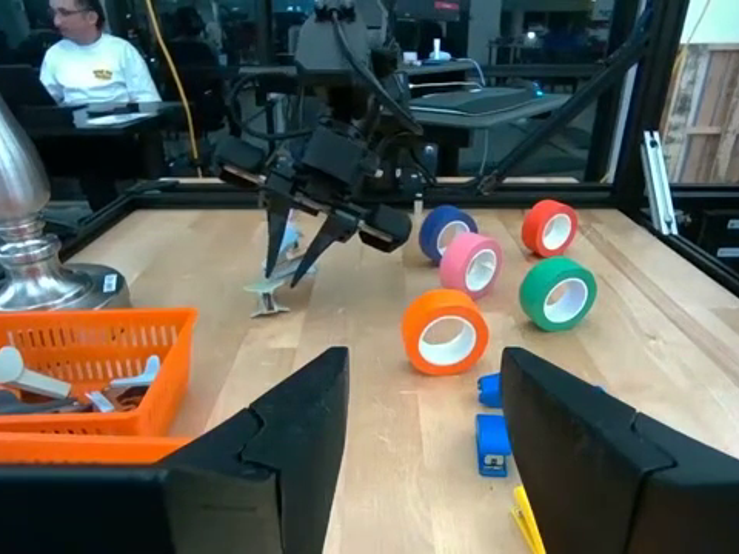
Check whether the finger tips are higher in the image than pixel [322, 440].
yes
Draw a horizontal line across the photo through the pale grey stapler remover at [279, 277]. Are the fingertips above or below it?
below
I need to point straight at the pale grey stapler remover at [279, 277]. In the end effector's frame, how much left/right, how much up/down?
10.3 cm to the left, 10.1 cm down
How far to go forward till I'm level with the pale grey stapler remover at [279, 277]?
34.7 cm
